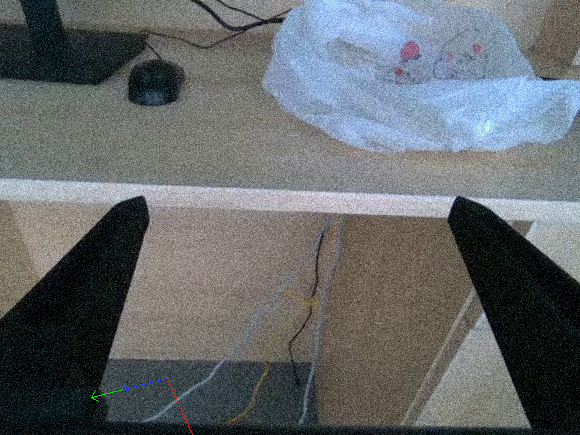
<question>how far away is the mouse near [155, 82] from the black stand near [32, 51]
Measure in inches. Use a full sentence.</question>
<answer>The black stand near [32, 51] and the mouse near [155, 82] are 8.6 inches apart.</answer>
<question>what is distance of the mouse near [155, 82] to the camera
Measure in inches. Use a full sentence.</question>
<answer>The range from the camera to the mouse near [155, 82] is 15.3 inches.</answer>
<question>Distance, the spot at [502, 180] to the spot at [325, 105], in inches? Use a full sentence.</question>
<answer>The spot at [502, 180] and the spot at [325, 105] are 6.1 inches apart.</answer>
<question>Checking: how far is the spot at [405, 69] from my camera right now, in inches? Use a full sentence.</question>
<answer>The scene depth at the spot at [405, 69] is 20.6 inches.</answer>
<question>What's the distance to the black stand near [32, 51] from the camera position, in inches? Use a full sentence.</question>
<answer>The image puts the black stand near [32, 51] at a depth of 18.8 inches.</answer>
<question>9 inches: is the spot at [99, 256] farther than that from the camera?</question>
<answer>no</answer>
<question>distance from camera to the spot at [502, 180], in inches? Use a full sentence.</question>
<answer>The camera is separated from the spot at [502, 180] by 12.4 inches.</answer>
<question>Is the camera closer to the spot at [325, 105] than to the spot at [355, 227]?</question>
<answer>yes</answer>
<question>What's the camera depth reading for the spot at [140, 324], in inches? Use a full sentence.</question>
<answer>The range from the camera to the spot at [140, 324] is 43.2 inches.</answer>
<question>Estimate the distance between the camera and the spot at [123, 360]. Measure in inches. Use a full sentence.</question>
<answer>Seen from the camera, the spot at [123, 360] lies at a depth of 45.6 inches.</answer>
